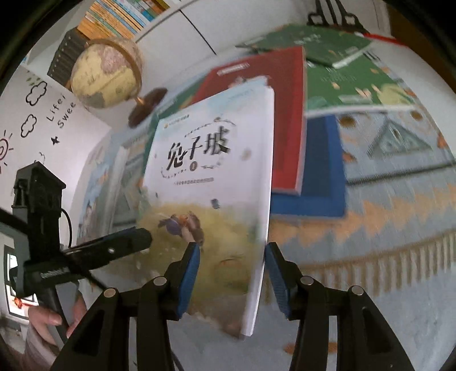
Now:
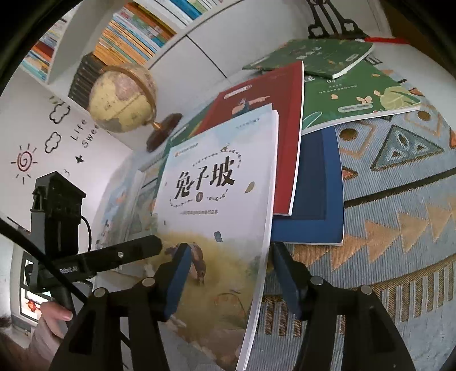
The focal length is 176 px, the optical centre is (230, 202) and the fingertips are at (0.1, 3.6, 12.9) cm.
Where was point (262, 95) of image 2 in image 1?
[260, 74]
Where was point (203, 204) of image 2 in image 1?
[198, 173]
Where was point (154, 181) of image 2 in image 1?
[140, 157]
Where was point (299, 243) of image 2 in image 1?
[304, 216]
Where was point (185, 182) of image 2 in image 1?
[177, 153]
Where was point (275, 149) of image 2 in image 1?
[270, 122]
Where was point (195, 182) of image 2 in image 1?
[188, 152]
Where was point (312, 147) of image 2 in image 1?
[316, 129]
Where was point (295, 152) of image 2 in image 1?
[299, 133]
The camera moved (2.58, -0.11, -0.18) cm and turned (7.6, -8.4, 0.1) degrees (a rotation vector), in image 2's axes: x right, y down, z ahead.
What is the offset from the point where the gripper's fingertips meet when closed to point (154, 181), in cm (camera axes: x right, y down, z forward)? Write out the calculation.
Same point in image 1: (140, 157)
Lens distortion: too large to triangulate
Depth ≈ 32.1 cm
Right of the camera ≈ -14.9 cm
Down from the camera ≈ -4.0 cm
From the fingertips = (right, down, depth) - fingertips = (-14.9, -4.0, 32.1) - (0.1, 3.6, 12.9) = (-15.0, -7.6, 19.2) cm
If I closed now, would that point be between the fingertips? no
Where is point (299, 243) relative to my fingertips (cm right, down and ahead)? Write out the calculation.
Same point in image 1: (304, 216)
Lens distortion: small
With the camera's turn undone = (304, 216) rotated by (-7.6, 8.4, -0.1) degrees = (339, 242)
Parallax in x = 339 - 299 = 40 px
Pixels from centre = 339 - 230 = 109 px
Depth = (focal length · move right - pixels from centre · move ahead) / parallax = (176 · 2.58 - 109 · (-0.18)) / 40 = (454.08 - (-19.62)) / 40 = 473.7 / 40 = 11.8 cm
Right of the camera ≈ 5.0 cm
Down from the camera ≈ 2.9 cm
From the fingertips = (right, down, depth) - fingertips = (5.0, 2.9, 11.8) - (0.1, 3.6, 12.9) = (4.9, -0.7, -1.1) cm
If I closed now, would that point be between the fingertips? maybe
